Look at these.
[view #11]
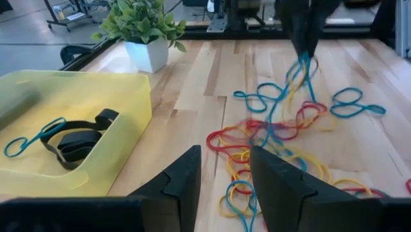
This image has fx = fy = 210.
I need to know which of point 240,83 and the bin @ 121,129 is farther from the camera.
Of point 240,83 and the bin @ 121,129, the more remote from the camera is point 240,83.
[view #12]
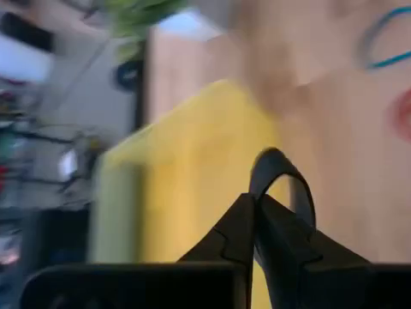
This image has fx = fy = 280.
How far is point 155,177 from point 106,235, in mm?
A string stretched from point 155,177 to point 106,235 would measure 95 mm.
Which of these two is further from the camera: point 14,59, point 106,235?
Seen from the camera, of point 14,59 and point 106,235 the further one is point 14,59.
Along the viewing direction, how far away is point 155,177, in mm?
Point 155,177 appears at a camera distance of 397 mm.
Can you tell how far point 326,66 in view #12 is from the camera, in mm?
The picture puts point 326,66 in view #12 at a depth of 223 mm.
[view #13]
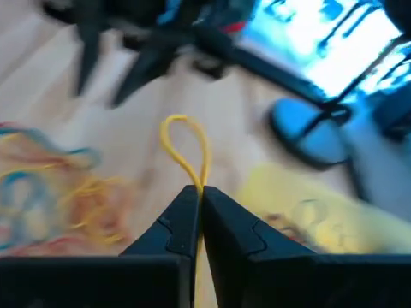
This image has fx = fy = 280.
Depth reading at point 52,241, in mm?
The range from the camera to point 52,241 is 219 mm.
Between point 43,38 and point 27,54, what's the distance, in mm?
The direct distance between point 43,38 and point 27,54 works out to 48 mm.
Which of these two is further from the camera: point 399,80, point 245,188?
Seen from the camera, of point 399,80 and point 245,188 the further one is point 399,80.
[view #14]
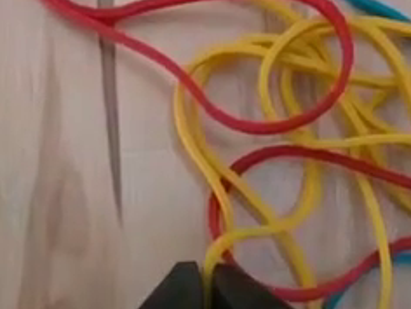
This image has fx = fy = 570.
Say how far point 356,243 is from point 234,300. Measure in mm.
The vector from point 356,243 to point 234,300 has a length of 42 mm.
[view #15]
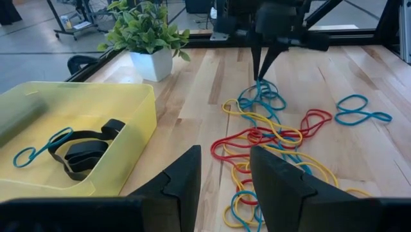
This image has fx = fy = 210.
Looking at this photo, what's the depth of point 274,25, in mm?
The depth at point 274,25 is 275 mm.
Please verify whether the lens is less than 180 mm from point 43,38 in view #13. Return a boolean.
false
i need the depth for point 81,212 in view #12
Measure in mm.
The distance between the lens and point 81,212 in view #12 is 2310 mm.
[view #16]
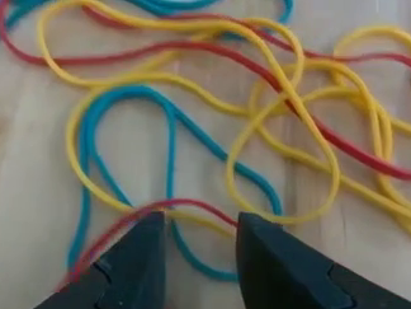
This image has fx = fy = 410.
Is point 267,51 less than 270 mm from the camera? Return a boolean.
true
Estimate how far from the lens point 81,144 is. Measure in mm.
The range from the camera to point 81,144 is 126 mm.
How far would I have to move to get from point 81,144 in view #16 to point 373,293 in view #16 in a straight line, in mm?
The real-world distance between point 81,144 in view #16 and point 373,293 in view #16 is approximately 91 mm.
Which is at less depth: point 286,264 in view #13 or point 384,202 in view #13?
Between point 384,202 in view #13 and point 286,264 in view #13, the nearer to the camera turns out to be point 286,264 in view #13.
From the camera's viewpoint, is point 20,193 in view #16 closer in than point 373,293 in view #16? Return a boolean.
false
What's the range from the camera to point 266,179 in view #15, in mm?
The picture puts point 266,179 in view #15 at a depth of 83 mm.
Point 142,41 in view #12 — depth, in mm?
In camera coordinates, point 142,41 in view #12 has a depth of 503 mm.
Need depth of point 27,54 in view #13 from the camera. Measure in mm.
The depth at point 27,54 in view #13 is 337 mm.
